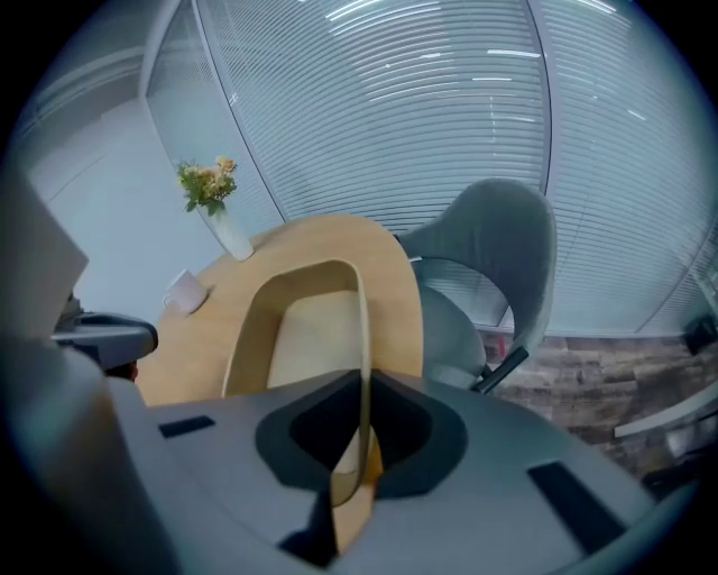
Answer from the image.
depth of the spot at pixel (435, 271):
71.7 centimeters
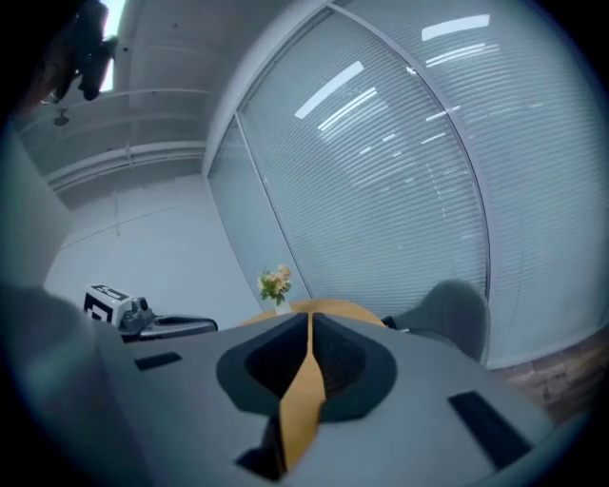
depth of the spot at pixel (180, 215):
149.1 centimeters
